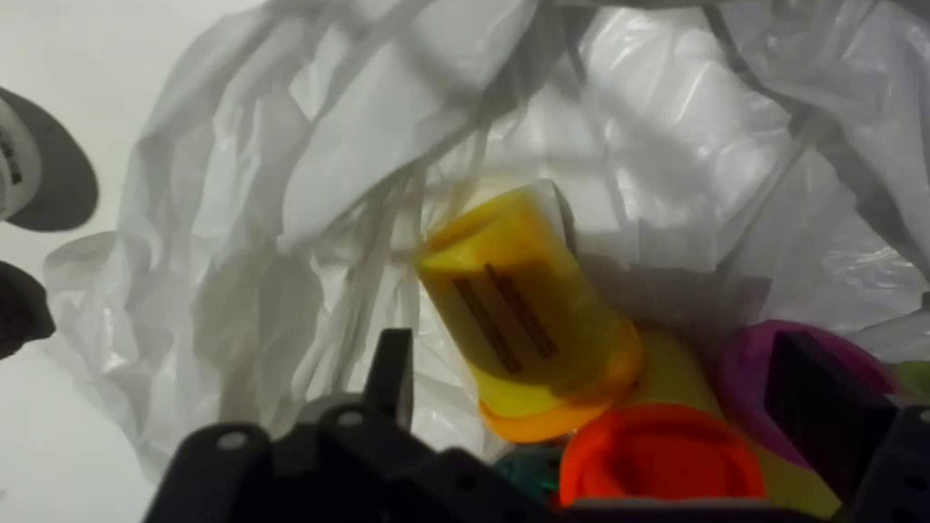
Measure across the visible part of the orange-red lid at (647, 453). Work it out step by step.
True size ≈ 4.5 cm
Opposite edges: (563, 457), (748, 449)
Size in the image = √((748 - 563)² + (457 - 449)²) = 185 px
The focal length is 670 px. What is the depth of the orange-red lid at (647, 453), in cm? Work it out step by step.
Depth = focal length × true size / size in the image = 670 × 4.5 / 185 = 16.3 cm
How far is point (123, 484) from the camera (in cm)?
28.6
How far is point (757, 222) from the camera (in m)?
0.19
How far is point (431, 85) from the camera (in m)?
0.13
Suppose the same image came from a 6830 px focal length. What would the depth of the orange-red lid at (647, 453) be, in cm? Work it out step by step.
Depth = focal length × true size / size in the image = 6830 × 4.5 / 185 = 166.1 cm
